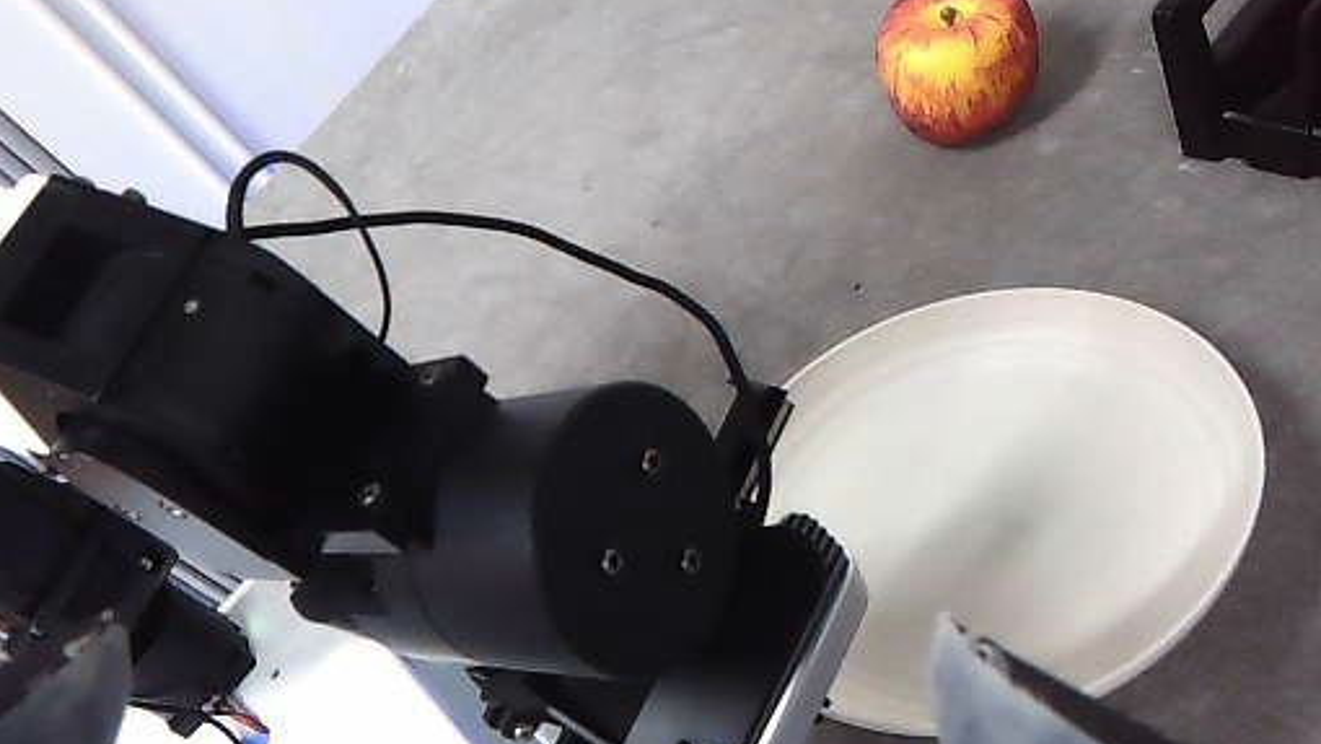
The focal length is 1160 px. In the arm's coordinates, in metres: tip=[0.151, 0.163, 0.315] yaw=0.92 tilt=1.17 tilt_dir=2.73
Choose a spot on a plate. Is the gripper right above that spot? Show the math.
Plate: at (1055, 480)
Spot straight below the gripper: below the picture
Offset right in the picture ≈ 0.058 m
Offset up in the picture ≈ 0.211 m
Picture right, in the arm's axes = (cos(yaw), sin(yaw)) = (cos(0.92), sin(0.92)) = (0.606, 0.796)
Picture up, in the arm's axes = (-sin(yaw), cos(yaw)) = (-0.796, 0.606)
Move = offset right * picture right + offset up * picture up = 0.058 * (0.606, 0.796) + 0.211 * (-0.796, 0.606) = (-0.133, 0.174) m
Target = tip + move = (0.151, 0.163) + (-0.133, 0.174) = (0.018, 0.337) m
Length of the move = sqrt((-0.133)^2 + 0.174^2) = 0.219 m
Lined up (within 0.02 m)? 0.219 >= 0.02, so no
